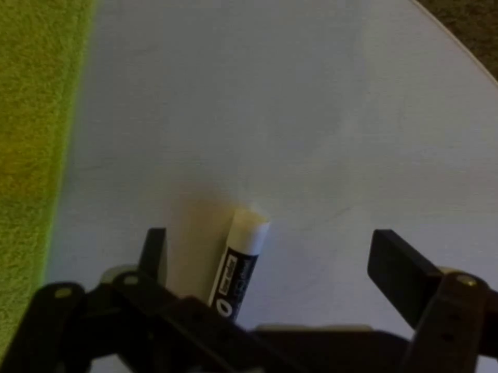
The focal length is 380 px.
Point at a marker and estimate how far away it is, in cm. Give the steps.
Position in the image: (250, 226)
Edges: (221, 258), (252, 269)
Size in the image = sqrt((252 - 221)^2 + (269 - 258)^2) = 33 px
True size: about 1.6 cm
Depth = focal length * true size / size in the image = 380 * 1.6 / 33 = 18.4 cm
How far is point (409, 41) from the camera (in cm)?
18.7
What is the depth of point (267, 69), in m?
0.179
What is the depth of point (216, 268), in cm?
20.9
